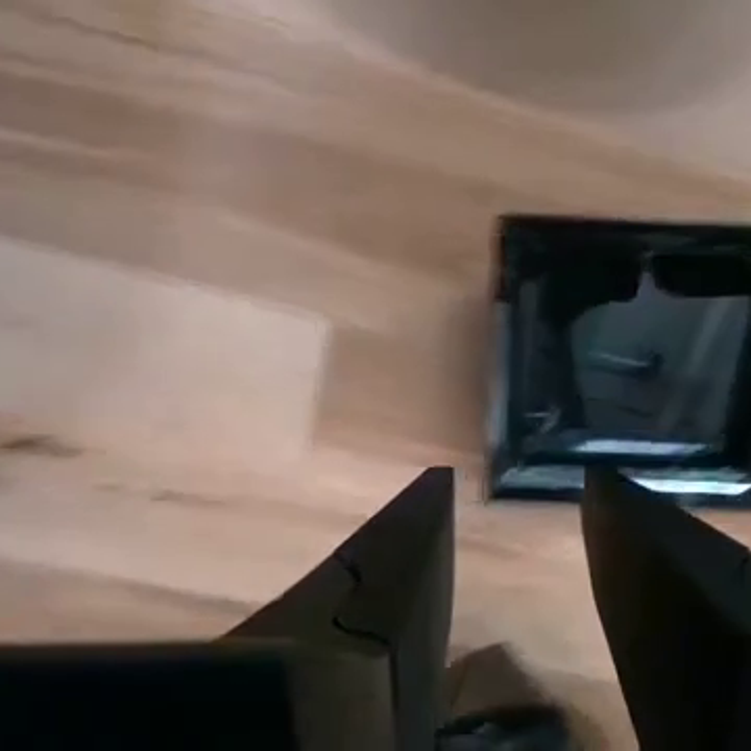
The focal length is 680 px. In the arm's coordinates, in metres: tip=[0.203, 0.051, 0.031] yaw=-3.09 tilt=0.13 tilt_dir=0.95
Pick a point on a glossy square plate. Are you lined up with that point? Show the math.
Glossy square plate: at (660, 366)
Spot straight below the gripper: (529, 374)
Gap right in the image ~ 0.028 m
Gap up in the image ~ 0.002 m
Image right, in the arm's axes = (cos(yaw), sin(yaw)) = (cos(-3.09), sin(-3.09)) = (-0.999, -0.052)
Image up, in the arm's axes = (-sin(yaw), cos(yaw)) = (0.052, -0.999)
Move = gap right * image right + gap up * image up = 0.028 * (-0.999, -0.052) + 0.002 * (0.052, -0.999) = (-0.028, -0.003) m
Goal = tip + move = (0.203, 0.051) + (-0.028, -0.003) = (0.175, 0.048) m
Length of the move = sqrt((-0.028)**2 + (-0.003)**2) = 0.028 m
Lined up (within 0.02 m)? 0.028 >= 0.02, so no
